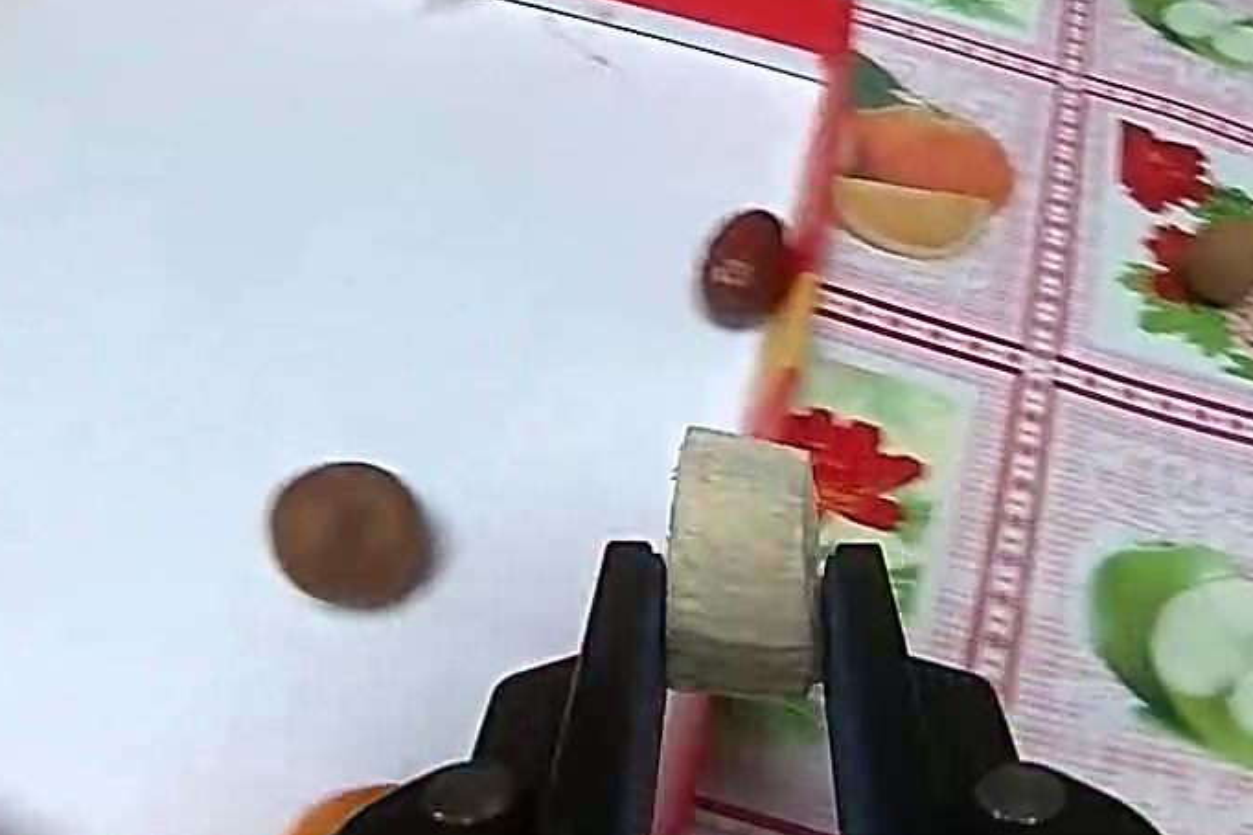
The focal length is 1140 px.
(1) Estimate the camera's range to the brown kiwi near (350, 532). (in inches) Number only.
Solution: 6.1
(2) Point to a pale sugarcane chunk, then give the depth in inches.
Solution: (744, 563), 4.5 inches
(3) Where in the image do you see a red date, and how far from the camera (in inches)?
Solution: (746, 262), 8.5 inches
